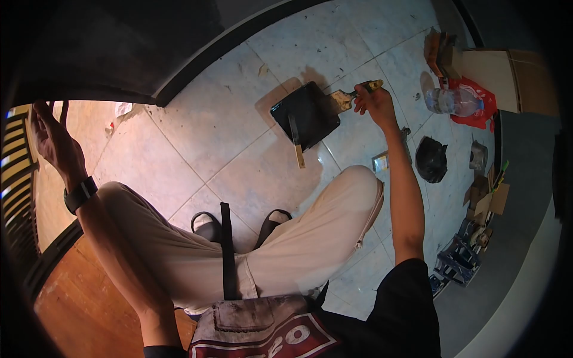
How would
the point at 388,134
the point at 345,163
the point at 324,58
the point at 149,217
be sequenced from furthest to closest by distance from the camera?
1. the point at 345,163
2. the point at 324,58
3. the point at 388,134
4. the point at 149,217

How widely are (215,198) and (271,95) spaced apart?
38.7cm

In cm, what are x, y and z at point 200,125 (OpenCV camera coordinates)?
(-26.4, -16.1, 51.5)

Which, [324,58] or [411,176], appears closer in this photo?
[411,176]

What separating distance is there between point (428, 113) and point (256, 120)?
2.690 ft

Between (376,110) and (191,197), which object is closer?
(376,110)

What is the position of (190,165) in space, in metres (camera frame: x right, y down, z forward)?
(-0.308, -0.038, 0.544)

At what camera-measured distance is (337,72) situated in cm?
54.6

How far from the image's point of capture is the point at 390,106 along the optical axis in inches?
14.23

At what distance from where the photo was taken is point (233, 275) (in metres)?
0.317

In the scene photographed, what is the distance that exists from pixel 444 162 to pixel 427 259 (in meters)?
0.974

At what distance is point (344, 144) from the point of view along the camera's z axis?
0.637m

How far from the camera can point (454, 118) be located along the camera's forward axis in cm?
70.8

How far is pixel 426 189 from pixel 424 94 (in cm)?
50.7

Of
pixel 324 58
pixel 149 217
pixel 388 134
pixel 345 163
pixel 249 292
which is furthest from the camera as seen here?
pixel 345 163

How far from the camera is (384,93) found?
361 mm

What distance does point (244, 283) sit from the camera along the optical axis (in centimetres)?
32.2

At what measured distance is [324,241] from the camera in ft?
1.202

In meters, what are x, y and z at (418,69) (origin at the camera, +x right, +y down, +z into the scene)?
(0.627, -0.507, 0.586)

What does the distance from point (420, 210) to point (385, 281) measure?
163 millimetres

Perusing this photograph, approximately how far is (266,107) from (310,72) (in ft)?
0.623

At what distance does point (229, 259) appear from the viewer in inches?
12.91

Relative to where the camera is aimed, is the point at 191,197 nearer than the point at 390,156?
No
